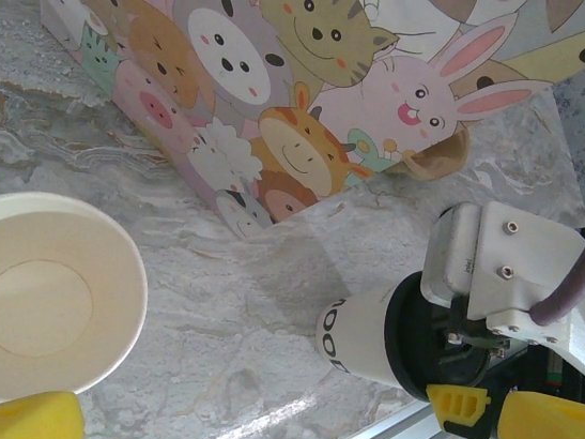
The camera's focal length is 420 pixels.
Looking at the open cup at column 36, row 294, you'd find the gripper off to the right in this shot.
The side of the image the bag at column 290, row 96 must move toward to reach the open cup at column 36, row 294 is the left.
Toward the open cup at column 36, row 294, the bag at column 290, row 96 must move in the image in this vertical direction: down.
